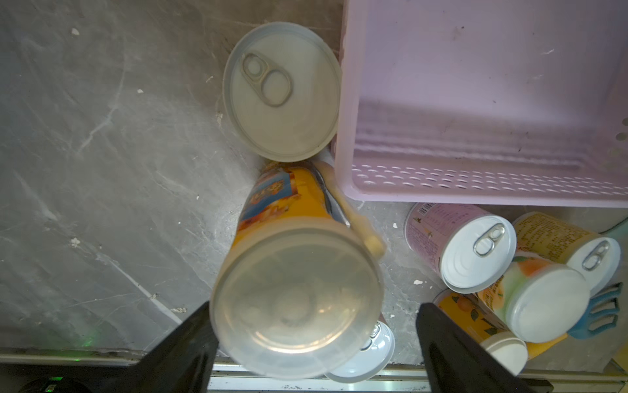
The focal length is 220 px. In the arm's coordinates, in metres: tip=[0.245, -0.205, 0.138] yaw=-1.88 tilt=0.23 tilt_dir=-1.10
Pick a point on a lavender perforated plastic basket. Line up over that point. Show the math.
Lavender perforated plastic basket: at (485, 93)
Where the gripper would land: (315, 314)
Offset right in the image ~ 0.195 m
Offset up in the image ~ 0.097 m
Image right, in the arm's axes = (cos(yaw), sin(yaw)) = (cos(-1.88), sin(-1.88)) = (-0.304, -0.953)
Image up, in the arm's axes = (-sin(yaw), cos(yaw)) = (0.953, -0.304)
Move = offset right * image right + offset up * image up = 0.195 * (-0.304, -0.953) + 0.097 * (0.953, -0.304) = (0.033, -0.215) m
Goal = tip + move = (0.245, -0.205) + (0.033, -0.215) = (0.278, -0.420) m
Distance to move = sqrt(0.033**2 + (-0.215)**2) = 0.218 m
Lined up to begin with (within 0.02 m)? 0.218 >= 0.02, so no
